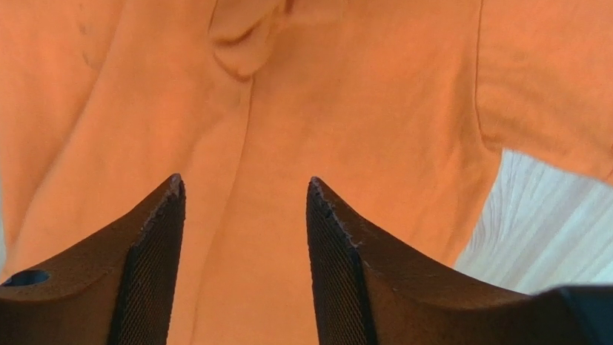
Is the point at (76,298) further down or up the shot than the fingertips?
down
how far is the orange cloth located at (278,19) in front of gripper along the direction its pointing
about 8.7 centimetres
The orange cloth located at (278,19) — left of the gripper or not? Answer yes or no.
no
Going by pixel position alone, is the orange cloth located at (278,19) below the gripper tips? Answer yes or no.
no
